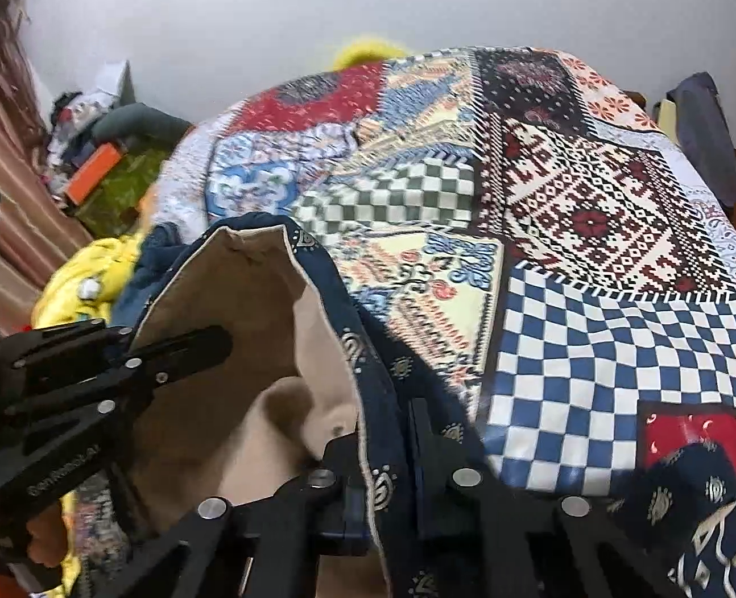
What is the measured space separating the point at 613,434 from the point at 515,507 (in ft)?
0.376

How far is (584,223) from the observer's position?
26.1cm

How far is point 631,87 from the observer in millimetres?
795

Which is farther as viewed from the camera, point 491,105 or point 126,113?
point 126,113

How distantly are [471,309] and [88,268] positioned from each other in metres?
0.561

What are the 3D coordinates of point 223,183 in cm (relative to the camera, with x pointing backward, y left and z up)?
(-42.6, 19.4, 15.6)

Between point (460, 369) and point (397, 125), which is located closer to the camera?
point (460, 369)

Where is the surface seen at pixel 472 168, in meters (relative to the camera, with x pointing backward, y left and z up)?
(-0.290, -0.091, 0.117)

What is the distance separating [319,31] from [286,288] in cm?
122.5

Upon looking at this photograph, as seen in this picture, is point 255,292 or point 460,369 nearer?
point 255,292

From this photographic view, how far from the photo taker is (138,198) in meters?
1.226

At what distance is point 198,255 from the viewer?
11.9 cm

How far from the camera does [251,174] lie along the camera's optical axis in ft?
1.387

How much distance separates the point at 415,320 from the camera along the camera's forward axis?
20.0 centimetres

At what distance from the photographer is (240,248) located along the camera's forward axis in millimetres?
121

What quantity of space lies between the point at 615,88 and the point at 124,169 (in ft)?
5.267

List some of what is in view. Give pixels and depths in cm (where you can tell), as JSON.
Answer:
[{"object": "garment", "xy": [727, 517]}, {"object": "patchwork cover", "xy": [596, 221], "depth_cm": 25.8}]

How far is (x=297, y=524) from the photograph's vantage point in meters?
0.061
